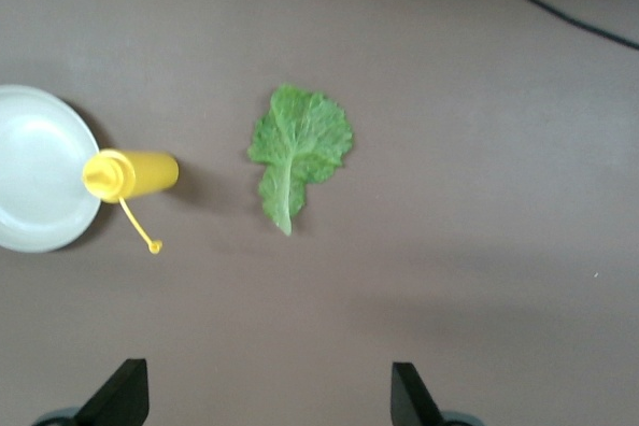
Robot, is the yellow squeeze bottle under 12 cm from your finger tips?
no
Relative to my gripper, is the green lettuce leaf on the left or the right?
Right, judging by the image.
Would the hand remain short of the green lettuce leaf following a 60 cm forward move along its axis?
no
